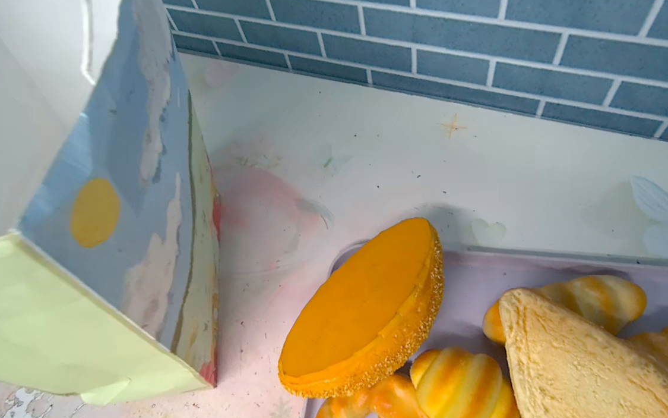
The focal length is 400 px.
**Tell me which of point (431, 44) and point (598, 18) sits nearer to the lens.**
point (598, 18)

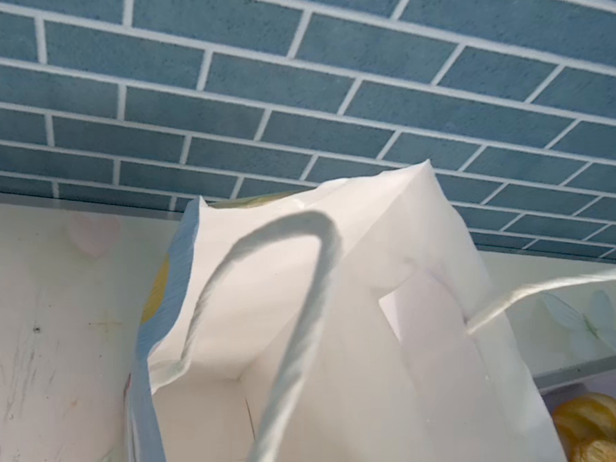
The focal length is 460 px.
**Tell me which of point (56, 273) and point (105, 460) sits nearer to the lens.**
point (105, 460)

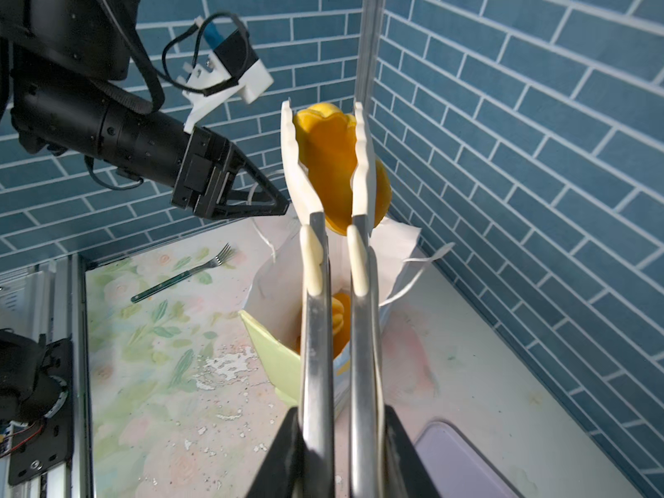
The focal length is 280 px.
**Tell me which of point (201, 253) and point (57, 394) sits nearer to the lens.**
point (57, 394)

